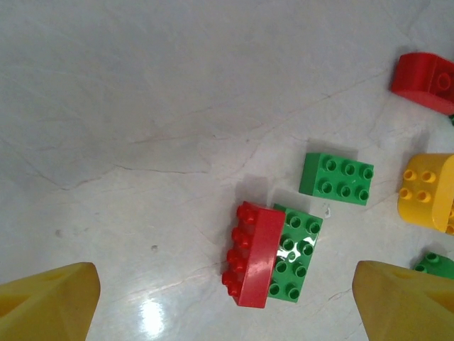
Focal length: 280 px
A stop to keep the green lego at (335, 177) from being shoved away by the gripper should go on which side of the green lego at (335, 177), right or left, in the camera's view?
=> right
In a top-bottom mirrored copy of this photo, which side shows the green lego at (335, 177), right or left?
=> right
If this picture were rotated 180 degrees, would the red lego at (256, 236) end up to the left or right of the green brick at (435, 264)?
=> right
